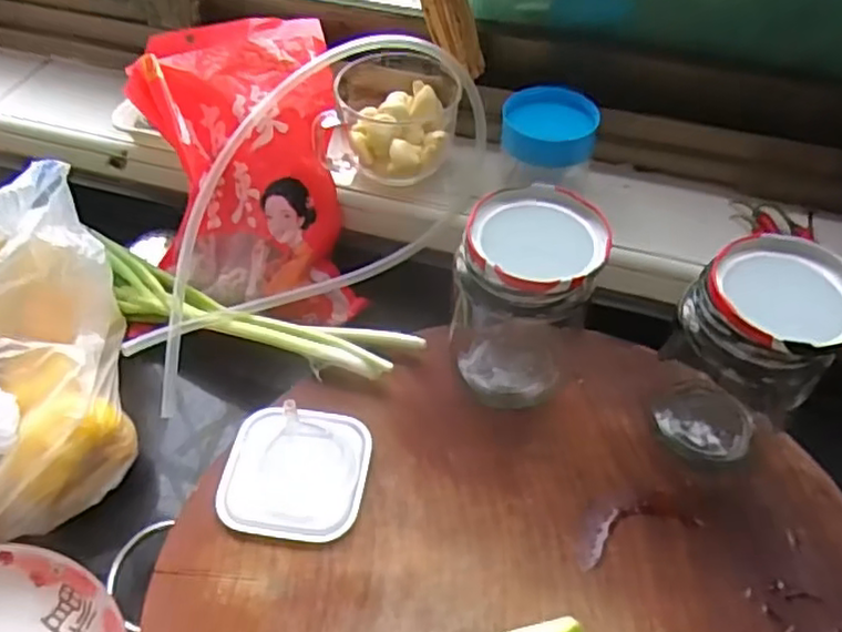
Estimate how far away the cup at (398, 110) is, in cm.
62.2
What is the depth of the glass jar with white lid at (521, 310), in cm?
49.1
